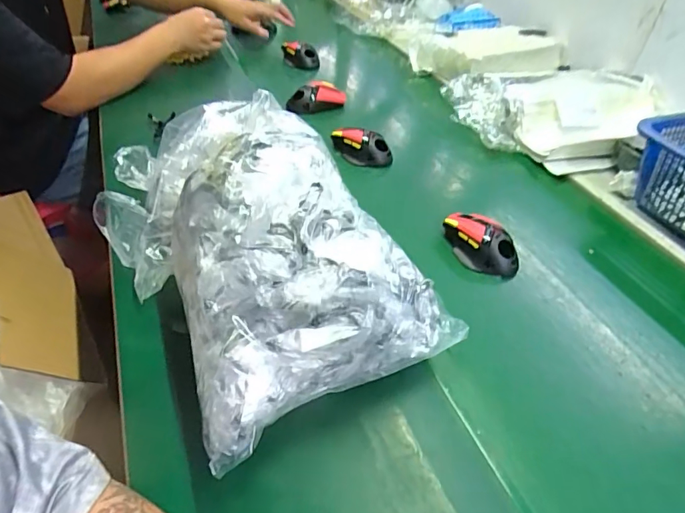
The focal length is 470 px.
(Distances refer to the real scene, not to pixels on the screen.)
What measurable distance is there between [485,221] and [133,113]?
695mm

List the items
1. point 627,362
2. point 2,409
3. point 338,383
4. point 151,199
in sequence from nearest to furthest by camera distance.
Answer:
1. point 2,409
2. point 338,383
3. point 627,362
4. point 151,199

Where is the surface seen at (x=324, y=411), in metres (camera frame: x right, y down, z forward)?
(-0.017, 0.151, 0.453)

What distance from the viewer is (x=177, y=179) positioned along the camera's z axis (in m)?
0.574

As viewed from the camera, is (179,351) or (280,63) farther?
(280,63)

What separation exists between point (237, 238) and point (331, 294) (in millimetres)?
97

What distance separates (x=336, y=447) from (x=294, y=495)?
0.179 feet

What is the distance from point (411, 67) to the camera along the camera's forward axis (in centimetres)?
103.9

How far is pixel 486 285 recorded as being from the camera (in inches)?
23.37

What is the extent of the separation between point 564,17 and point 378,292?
3.045 feet

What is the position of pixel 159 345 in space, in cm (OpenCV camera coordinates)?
(-20.3, 9.9, 51.8)

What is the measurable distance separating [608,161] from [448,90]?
30.2 centimetres

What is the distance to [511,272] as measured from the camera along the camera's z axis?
58.7 cm

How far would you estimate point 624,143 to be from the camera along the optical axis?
0.740 metres

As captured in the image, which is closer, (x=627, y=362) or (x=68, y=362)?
(x=627, y=362)

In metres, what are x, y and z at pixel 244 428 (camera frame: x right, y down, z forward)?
(-0.078, 0.137, 0.373)

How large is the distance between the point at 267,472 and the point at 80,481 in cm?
15.3

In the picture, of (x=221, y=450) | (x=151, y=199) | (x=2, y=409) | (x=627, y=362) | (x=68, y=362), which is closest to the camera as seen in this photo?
(x=2, y=409)

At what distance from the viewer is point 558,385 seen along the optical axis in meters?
0.481

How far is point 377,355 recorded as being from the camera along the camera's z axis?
0.429m

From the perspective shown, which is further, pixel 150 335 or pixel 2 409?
pixel 150 335

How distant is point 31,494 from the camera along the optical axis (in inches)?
11.59

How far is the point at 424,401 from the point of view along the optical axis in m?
0.452
